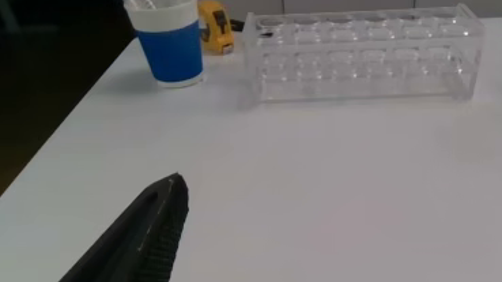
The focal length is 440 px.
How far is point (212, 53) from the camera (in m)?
0.58
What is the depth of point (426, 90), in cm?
47.2
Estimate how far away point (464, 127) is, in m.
0.42
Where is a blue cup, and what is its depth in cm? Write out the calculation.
Location: (165, 25)
Endpoints: (143, 48), (199, 31)
Size in pixels = √((199 − 143)² + (48 − 31)²) = 59 px
Real size ≈ 6.4 cm
Depth = focal length × real size / size in pixels = 440 × 6.4 / 59 = 47.7 cm
